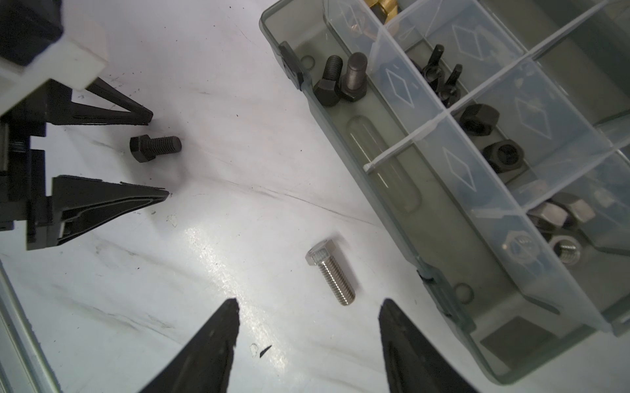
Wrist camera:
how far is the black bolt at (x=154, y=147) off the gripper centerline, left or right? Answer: Left 151 mm
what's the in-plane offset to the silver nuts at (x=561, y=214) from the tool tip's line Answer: Right 181 mm, up 3 mm
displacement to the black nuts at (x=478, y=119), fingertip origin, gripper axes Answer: Right 135 mm, up 57 mm, forward 121 mm
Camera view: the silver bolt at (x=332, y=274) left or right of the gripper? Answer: Right
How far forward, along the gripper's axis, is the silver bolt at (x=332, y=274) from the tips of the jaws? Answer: 71 mm
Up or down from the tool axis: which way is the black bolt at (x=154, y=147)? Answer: Up
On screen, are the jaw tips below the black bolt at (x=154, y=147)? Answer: Yes
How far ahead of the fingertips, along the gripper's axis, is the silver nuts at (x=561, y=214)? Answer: 74 mm
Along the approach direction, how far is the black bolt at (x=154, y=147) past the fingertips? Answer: 145 mm
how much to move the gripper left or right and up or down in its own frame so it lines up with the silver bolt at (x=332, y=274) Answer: Right 18 mm, down 51 mm
